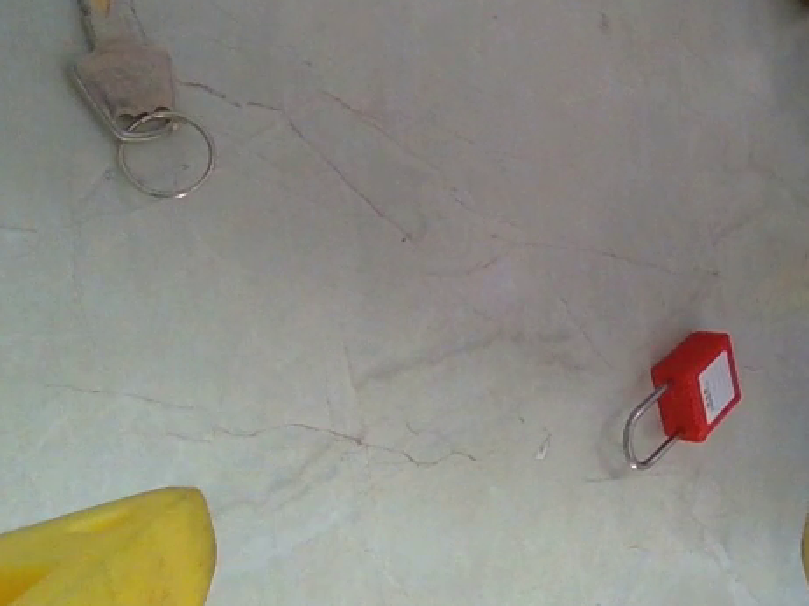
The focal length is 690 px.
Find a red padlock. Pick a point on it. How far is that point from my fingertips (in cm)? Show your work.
Where the fingertips would meet: pixel (507, 523), depth ≈ 9.3 cm
Red padlock: pixel (696, 382), depth ≈ 32.3 cm
Ahead = object depth − fingertip depth = 32.3 − 9.3 = 23.0 cm
Right of the fingertips ≈ 9.1 cm
Down from the fingertips ≈ 2.1 cm
Distance = √(ahead² + right² + down²) = √(23.0² + 9.1² + 2.1²) = 24.8 cm
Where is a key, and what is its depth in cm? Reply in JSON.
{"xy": [123, 77], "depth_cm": 16.6}
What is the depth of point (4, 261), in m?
0.150
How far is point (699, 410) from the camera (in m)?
0.325
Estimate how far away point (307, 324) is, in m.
0.203
